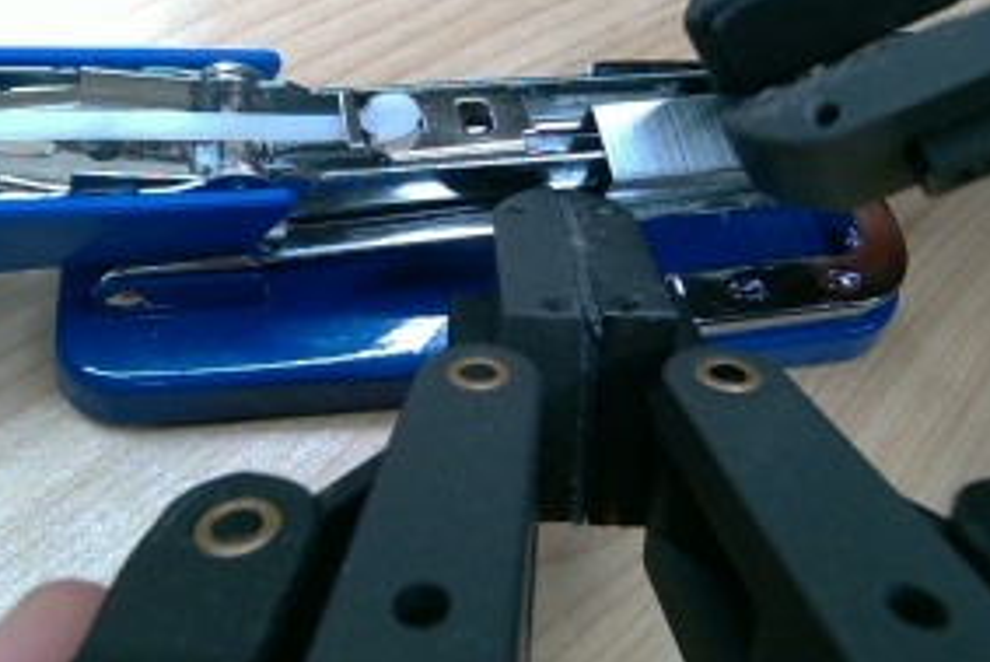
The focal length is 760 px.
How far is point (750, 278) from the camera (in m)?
0.12
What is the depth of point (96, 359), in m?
0.10
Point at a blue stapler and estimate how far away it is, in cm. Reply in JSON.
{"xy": [250, 208], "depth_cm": 8.7}
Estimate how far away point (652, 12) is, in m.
0.17
